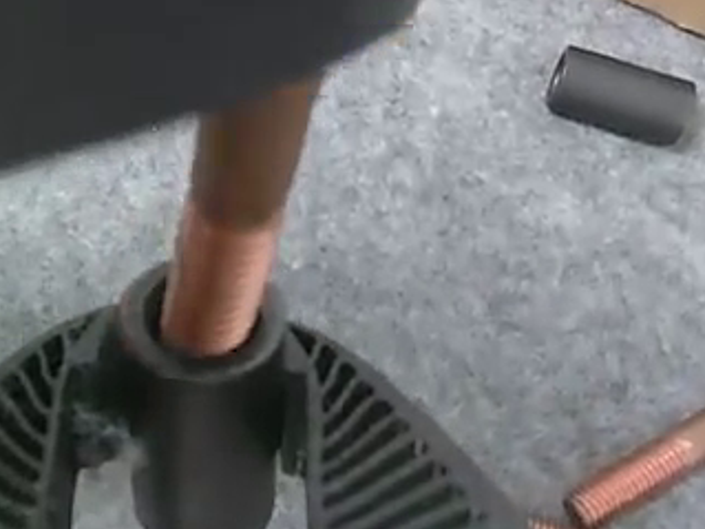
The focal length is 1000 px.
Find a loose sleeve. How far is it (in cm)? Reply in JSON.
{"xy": [617, 98], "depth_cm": 25.7}
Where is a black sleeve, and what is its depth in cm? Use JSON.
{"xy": [197, 465], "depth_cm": 11.7}
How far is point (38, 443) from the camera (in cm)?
10.1
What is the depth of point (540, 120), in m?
0.270
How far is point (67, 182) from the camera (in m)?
0.256
